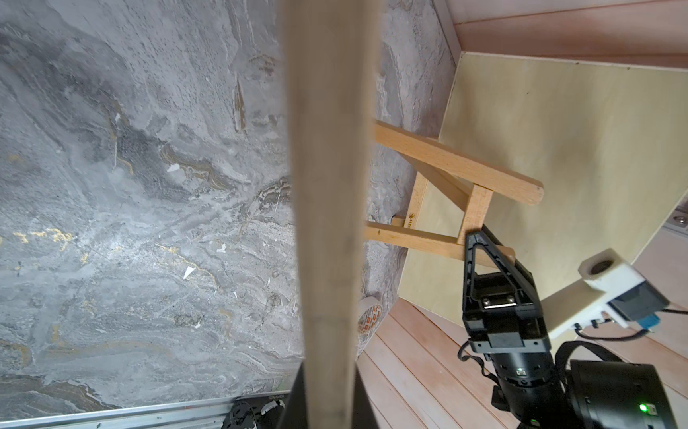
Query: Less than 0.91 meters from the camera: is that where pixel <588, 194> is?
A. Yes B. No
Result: A.
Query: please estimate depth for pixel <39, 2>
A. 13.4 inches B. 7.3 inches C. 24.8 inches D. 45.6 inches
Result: B.
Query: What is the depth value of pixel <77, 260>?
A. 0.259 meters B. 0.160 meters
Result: A.
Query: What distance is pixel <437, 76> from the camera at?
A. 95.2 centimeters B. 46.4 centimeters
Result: B.
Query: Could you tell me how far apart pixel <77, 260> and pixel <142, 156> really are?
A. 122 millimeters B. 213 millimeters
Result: A.
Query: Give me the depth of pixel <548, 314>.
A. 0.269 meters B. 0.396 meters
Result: A.
